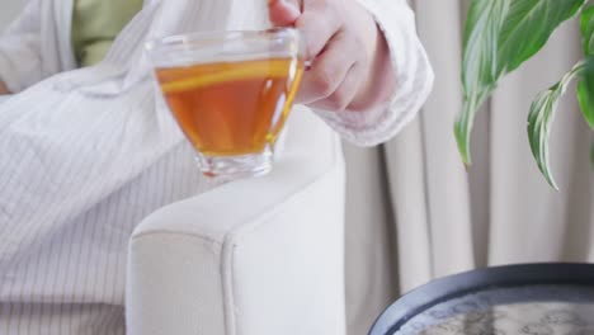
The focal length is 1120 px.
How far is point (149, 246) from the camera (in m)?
0.782
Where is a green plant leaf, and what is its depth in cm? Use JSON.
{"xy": [546, 119], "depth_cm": 76.3}
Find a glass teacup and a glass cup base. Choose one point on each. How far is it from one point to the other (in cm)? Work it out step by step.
Glass teacup: at (230, 93), depth ≈ 65.3 cm
Glass cup base: at (236, 165), depth ≈ 68.2 cm
Difference in the image plane ≈ 4.2 cm
Depth difference = 68.2 − 65.3 = 2.9 cm
Distance = √(difference in the image plane² + depth difference²) = √(4.2² + 2.9²) = 5.1 cm
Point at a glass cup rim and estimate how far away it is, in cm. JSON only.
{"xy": [217, 37], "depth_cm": 64.6}
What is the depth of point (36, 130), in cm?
98.2
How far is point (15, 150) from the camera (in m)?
0.961
